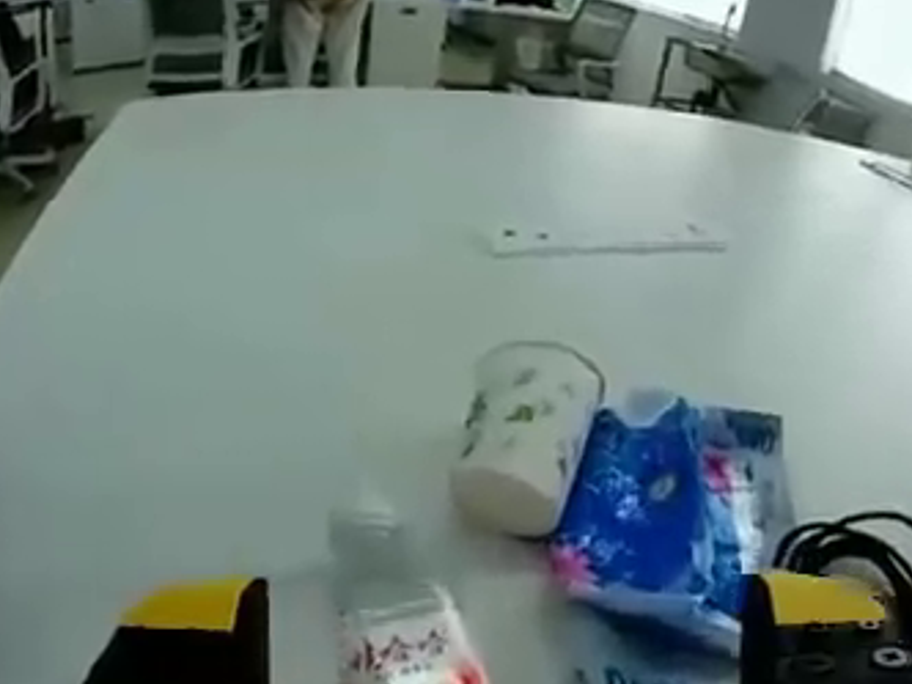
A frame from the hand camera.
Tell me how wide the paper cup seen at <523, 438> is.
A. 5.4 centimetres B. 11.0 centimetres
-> A
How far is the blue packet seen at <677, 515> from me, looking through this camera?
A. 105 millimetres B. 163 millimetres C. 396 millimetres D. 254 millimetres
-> D
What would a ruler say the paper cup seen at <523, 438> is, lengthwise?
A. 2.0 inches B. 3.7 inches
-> B
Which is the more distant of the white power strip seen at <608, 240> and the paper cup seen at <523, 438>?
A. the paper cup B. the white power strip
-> B
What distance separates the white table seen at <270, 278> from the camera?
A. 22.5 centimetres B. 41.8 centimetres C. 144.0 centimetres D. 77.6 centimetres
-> B
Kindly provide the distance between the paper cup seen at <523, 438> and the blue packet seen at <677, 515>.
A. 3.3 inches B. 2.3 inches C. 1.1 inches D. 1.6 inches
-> A
